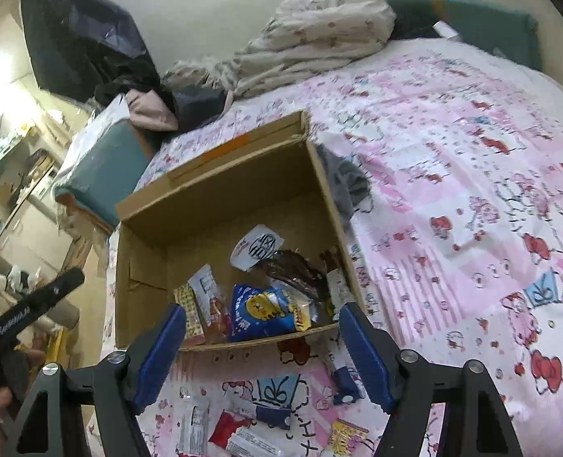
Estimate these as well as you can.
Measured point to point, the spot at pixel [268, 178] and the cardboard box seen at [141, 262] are 21.8 cm apart.
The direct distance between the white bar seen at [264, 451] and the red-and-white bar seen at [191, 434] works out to 9.5 cm.
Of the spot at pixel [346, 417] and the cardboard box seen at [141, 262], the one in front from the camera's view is the spot at pixel [346, 417].
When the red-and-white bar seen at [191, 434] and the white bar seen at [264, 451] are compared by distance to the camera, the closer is the white bar.
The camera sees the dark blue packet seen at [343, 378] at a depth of 20.8 cm.
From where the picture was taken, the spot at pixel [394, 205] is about 31.3 cm away.
